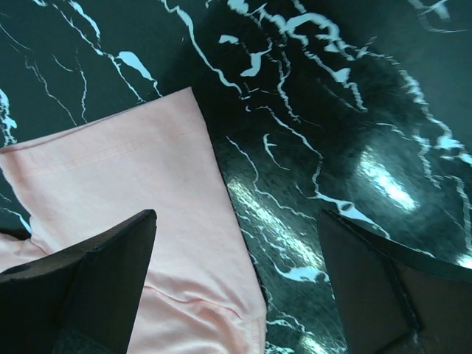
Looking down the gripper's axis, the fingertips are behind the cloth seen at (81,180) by 69 mm.
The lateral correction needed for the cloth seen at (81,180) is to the left.
